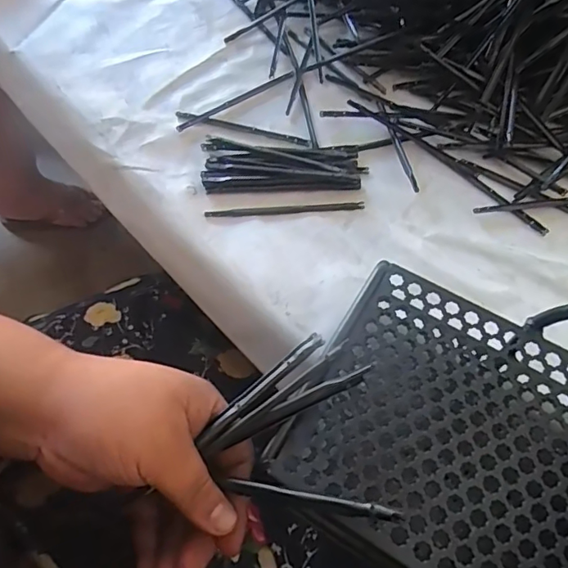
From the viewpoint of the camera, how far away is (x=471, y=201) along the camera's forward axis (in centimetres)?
43.2

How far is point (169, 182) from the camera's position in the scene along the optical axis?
457 millimetres

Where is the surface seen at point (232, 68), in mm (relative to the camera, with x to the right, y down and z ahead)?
(-54, -224, 526)

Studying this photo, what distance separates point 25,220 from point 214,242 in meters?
0.75

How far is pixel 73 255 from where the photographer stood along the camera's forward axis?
3.392ft

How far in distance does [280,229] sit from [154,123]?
0.568 feet

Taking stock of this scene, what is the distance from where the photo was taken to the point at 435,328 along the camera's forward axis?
0.30 m

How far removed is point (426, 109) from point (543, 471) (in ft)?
1.11

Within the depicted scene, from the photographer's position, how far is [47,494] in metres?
0.29

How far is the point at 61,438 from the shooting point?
249 mm

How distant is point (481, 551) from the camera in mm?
249

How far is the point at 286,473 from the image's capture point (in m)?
0.27

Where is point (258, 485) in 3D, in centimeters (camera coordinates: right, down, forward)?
(-1.3, 10.1, 26.5)

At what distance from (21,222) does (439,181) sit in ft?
2.85

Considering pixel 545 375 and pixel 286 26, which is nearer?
pixel 545 375

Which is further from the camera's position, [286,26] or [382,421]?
[286,26]

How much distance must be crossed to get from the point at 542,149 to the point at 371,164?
0.15 meters

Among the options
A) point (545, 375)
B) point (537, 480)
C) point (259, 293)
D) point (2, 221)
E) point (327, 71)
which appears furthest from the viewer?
point (2, 221)

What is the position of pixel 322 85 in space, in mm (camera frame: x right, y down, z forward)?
(39, -199, 510)

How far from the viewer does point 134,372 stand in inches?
10.47

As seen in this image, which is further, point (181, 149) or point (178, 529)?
point (181, 149)

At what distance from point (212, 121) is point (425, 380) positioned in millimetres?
325

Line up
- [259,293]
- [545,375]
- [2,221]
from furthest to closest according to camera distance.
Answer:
[2,221], [259,293], [545,375]
